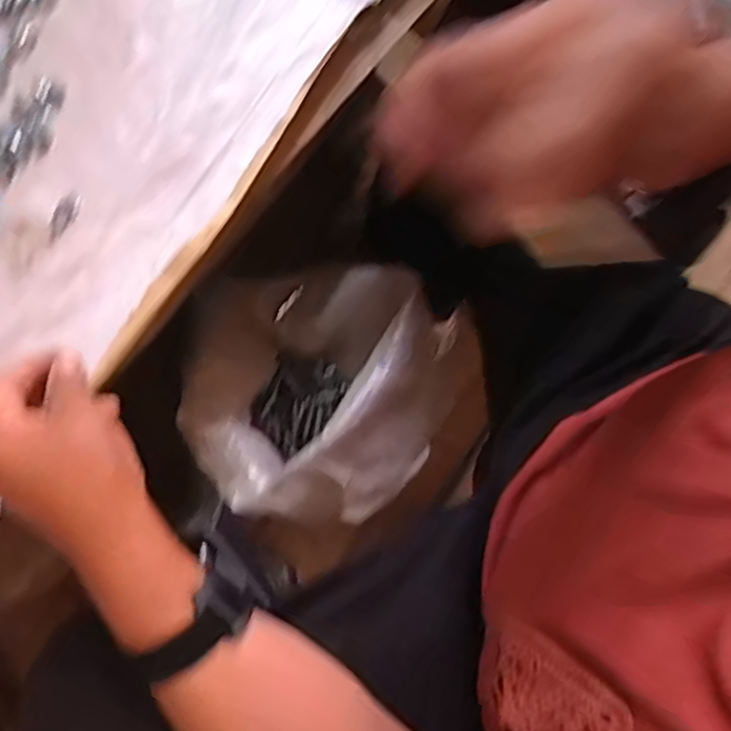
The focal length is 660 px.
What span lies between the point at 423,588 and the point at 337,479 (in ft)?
0.43

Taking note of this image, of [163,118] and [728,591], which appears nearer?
[728,591]

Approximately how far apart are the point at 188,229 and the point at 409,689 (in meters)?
0.36

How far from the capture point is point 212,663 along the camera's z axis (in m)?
0.34

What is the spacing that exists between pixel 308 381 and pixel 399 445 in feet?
0.90

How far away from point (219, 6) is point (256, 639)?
1.570 ft

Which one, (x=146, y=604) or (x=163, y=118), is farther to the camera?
(x=163, y=118)

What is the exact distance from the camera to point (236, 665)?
349 mm

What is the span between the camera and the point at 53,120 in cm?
51.6

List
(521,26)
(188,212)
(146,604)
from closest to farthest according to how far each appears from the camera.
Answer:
(521,26), (146,604), (188,212)

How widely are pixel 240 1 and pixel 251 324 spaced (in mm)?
301

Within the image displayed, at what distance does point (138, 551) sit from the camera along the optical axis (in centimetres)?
33.3

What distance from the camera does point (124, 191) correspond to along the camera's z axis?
0.50m

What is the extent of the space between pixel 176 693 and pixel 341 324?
42.3 cm

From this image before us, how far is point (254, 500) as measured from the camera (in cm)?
55.4

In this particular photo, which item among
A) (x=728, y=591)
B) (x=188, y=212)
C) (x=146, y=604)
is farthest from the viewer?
(x=188, y=212)

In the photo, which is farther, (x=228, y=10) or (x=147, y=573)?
(x=228, y=10)

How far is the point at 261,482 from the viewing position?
1.841 ft

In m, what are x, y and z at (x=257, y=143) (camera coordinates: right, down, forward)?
(-0.083, -0.171, 0.510)

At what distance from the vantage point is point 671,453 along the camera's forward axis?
333mm

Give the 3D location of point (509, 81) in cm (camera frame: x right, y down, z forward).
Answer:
(4.0, -7.9, 18.4)

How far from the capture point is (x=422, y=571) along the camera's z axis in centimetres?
48.1

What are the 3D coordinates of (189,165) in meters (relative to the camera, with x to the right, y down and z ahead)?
(-0.134, -0.152, 0.503)
